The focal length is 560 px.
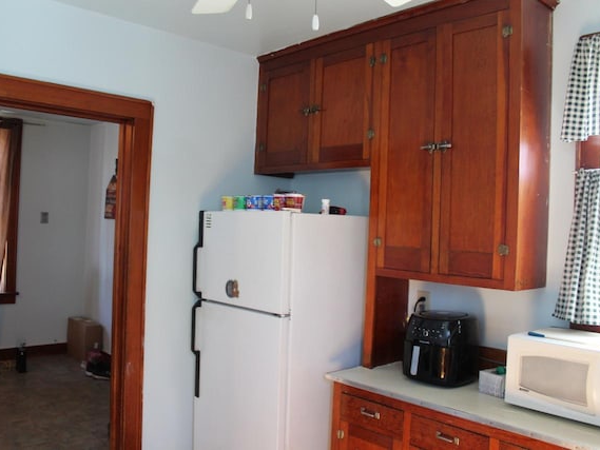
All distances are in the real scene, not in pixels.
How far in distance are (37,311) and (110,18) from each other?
382 cm

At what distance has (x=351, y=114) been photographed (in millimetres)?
2834

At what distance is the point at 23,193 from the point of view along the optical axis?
18.1ft

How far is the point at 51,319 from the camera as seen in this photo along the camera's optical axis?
18.7 ft

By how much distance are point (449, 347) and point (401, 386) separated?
0.27 m

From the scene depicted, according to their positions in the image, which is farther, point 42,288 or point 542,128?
point 42,288

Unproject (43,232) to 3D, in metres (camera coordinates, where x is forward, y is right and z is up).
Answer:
(5.64, -2.61, -0.08)

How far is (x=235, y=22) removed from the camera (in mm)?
2836

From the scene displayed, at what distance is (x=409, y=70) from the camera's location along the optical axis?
2563 millimetres

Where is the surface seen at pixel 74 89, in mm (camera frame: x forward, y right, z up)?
(2657, -1080, 651)

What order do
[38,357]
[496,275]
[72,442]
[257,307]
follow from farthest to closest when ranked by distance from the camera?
[38,357], [72,442], [257,307], [496,275]

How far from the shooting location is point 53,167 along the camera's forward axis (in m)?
5.70

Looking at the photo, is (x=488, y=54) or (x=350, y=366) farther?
(x=350, y=366)

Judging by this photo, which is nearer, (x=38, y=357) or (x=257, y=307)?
(x=257, y=307)

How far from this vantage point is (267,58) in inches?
130

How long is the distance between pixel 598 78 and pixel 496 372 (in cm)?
125

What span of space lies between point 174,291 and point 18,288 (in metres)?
3.28

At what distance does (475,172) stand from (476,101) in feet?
0.96

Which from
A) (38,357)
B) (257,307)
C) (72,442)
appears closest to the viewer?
(257,307)

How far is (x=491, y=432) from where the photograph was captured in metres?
1.99

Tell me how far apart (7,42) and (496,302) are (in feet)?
8.21

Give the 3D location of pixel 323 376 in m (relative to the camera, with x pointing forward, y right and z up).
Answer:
(2.69, 0.11, -0.73)

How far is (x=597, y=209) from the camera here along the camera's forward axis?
219 centimetres
